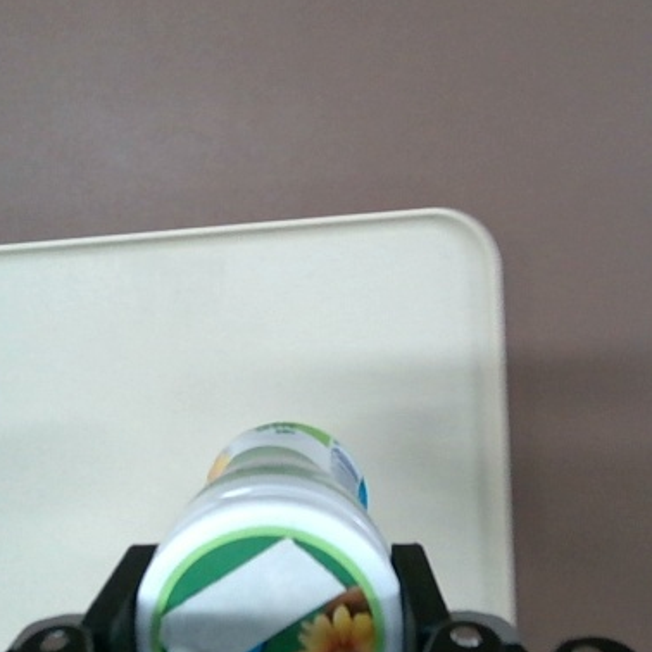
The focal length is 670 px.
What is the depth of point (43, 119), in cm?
35.8
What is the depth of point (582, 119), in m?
0.354
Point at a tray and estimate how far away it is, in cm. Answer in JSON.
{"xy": [73, 392], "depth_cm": 37.7}
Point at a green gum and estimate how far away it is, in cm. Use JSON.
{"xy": [273, 639], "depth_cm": 12.9}
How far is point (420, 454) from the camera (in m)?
0.379
